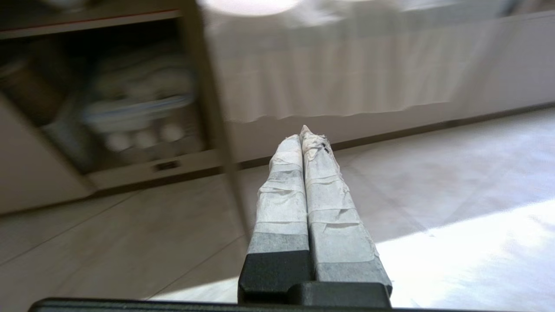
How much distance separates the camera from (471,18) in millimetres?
707

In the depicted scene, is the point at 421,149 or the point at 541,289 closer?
the point at 541,289

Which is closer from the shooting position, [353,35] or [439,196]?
[353,35]

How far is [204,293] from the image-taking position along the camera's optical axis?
71.1 centimetres

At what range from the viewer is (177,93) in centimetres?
85.5

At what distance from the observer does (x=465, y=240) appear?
78.3cm

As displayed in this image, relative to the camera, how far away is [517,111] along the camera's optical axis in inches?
43.16

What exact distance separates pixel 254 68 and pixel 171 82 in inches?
12.30

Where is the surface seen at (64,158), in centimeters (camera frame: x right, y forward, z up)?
(-58.3, 74.3, -0.4)

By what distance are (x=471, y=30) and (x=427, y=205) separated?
1.674 feet

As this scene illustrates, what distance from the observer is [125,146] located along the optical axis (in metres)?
0.82

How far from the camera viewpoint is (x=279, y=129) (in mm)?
854

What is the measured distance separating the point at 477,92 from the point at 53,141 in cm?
134.0

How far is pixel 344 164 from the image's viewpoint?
3.208 feet

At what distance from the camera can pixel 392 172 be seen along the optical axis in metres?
0.95

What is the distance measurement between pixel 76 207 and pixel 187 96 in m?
0.55

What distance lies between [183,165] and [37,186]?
0.40 metres

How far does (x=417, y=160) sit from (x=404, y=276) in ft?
1.40

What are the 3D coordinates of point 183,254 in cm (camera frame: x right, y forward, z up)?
(-27.1, 78.1, -27.7)

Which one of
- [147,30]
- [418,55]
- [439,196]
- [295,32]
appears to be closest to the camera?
[295,32]

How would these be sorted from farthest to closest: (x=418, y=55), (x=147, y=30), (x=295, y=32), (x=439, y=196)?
(x=147, y=30) > (x=439, y=196) > (x=418, y=55) > (x=295, y=32)

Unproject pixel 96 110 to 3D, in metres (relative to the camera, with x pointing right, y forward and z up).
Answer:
(-0.485, 0.729, 0.124)
